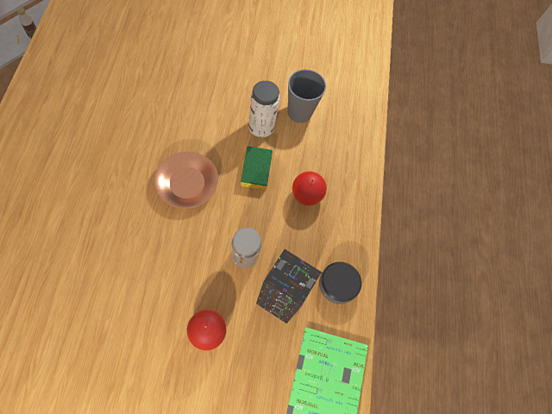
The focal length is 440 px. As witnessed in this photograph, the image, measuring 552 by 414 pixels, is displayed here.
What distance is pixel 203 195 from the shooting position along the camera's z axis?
39.21 inches

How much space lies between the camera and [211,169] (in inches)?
40.01

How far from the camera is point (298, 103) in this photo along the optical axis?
1.028 metres

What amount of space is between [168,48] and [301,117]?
411mm

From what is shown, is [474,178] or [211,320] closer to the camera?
[211,320]

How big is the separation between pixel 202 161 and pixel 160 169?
9.7cm

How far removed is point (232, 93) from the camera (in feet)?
3.696

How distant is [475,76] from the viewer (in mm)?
2241

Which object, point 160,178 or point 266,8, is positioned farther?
point 266,8

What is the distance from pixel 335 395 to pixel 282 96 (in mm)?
714

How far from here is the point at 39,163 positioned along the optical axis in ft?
3.266

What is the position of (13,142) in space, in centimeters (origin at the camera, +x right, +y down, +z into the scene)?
(-62.1, -15.2, 100.9)

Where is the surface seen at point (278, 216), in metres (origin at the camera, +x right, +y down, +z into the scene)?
(0.004, 0.022, 1.006)

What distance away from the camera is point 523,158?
2.076m

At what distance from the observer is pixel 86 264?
917 millimetres

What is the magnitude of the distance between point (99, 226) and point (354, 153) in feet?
2.036

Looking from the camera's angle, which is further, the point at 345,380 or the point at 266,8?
the point at 266,8

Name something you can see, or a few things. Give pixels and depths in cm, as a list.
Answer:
- can [340,283]: 92.4 cm
- jar [263,108]: 96.8 cm
- sponge [256,167]: 101.9 cm
- box [287,286]: 74.5 cm
